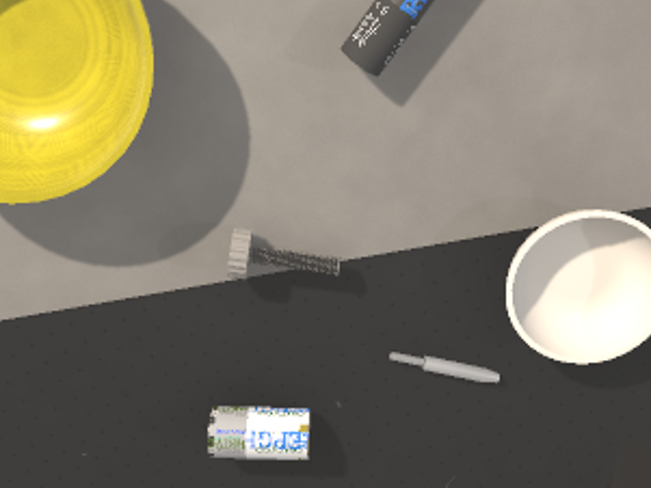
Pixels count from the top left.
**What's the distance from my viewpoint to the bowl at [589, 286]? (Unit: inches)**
Approx. 17.9 inches

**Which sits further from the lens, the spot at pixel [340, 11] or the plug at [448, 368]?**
The plug at [448, 368]

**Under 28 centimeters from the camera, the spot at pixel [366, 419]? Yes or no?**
No

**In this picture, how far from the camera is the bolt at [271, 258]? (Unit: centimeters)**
Approx. 44.2 centimeters

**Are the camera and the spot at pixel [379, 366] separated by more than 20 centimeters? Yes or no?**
Yes

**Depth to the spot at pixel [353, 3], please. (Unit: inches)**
Approx. 16.1 inches

